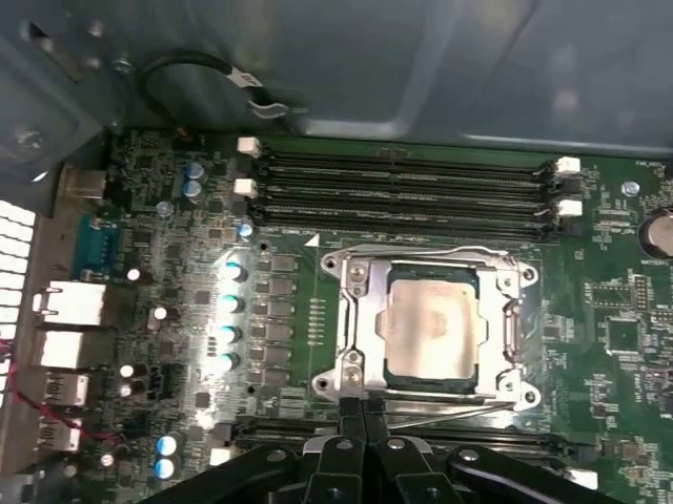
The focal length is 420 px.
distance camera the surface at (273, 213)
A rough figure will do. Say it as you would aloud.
twenty centimetres
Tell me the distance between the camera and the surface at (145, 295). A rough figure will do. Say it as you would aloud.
nineteen centimetres
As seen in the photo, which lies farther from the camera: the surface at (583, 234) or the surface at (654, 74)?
the surface at (583, 234)
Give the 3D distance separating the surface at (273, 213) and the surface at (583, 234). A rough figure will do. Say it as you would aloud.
fifteen centimetres
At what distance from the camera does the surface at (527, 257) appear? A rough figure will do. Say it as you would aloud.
twenty centimetres
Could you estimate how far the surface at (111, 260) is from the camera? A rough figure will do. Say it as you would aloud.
nineteen centimetres
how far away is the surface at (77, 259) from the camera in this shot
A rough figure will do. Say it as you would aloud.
eighteen centimetres
